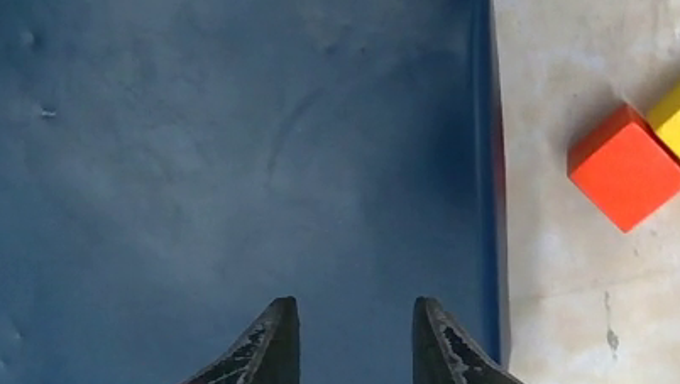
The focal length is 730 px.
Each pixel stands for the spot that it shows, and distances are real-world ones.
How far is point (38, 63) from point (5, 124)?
2.2 cm

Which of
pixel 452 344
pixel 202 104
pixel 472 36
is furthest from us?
pixel 202 104

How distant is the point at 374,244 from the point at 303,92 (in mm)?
44

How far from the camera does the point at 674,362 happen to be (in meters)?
0.25

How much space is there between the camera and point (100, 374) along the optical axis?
0.23 m

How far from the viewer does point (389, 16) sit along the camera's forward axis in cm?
17.3

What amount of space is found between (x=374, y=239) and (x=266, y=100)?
46 millimetres

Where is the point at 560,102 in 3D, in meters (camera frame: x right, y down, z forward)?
(0.071, -0.029, 0.231)

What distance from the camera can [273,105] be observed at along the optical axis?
18.8 cm

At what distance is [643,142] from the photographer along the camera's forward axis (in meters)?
0.20

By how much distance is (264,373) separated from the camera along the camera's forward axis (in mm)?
101

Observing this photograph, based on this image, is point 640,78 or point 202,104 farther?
point 640,78

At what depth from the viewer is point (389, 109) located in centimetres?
18.0

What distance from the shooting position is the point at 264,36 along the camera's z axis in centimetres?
18.3

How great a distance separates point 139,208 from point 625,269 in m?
0.16

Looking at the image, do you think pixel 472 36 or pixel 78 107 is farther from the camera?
pixel 78 107

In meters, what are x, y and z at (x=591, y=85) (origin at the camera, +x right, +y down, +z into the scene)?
(0.079, -0.033, 0.227)

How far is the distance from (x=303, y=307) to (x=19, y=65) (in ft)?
0.33

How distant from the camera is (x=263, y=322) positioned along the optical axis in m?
0.12

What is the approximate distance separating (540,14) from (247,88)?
0.319 feet

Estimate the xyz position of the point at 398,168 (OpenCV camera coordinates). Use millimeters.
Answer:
(15, -6, 185)

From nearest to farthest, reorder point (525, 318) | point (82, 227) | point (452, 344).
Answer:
point (452, 344), point (82, 227), point (525, 318)
